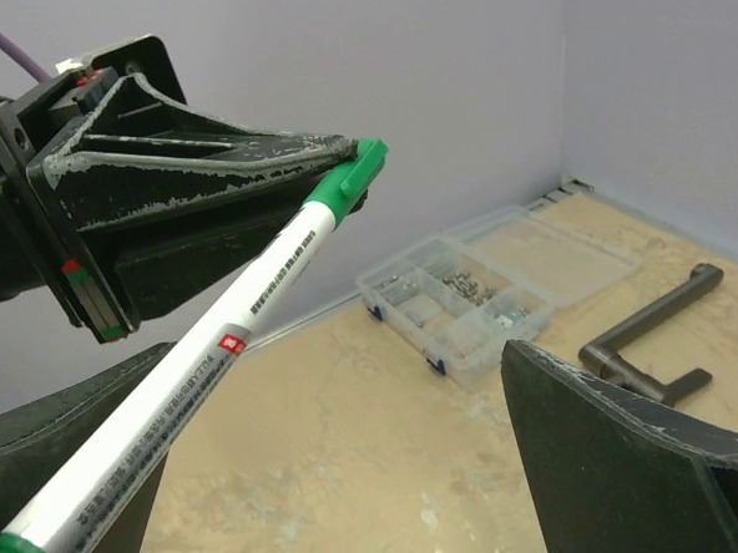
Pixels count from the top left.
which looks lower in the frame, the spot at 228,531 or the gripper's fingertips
the spot at 228,531
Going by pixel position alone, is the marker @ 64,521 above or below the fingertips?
below
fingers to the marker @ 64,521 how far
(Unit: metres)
0.085 metres
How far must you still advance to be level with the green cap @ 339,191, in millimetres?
29 millimetres
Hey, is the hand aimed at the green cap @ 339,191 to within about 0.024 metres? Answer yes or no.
no
